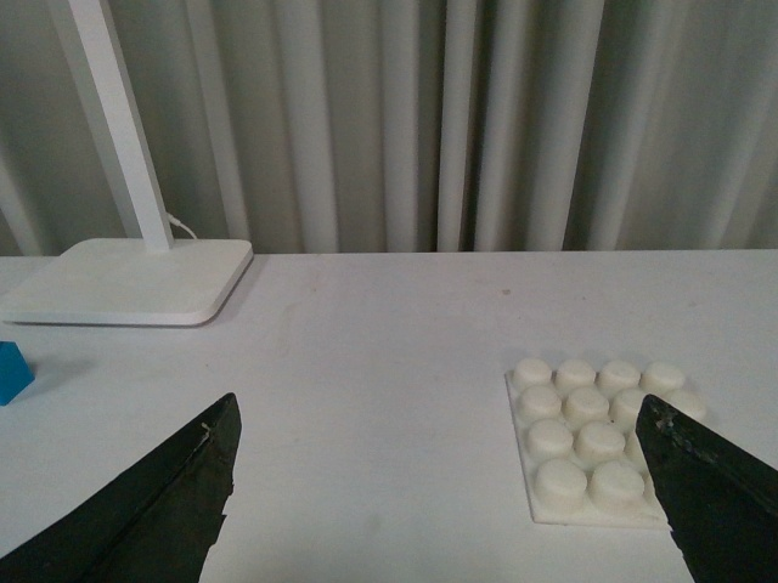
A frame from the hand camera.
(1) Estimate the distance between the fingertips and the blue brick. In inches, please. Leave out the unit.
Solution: 15.2
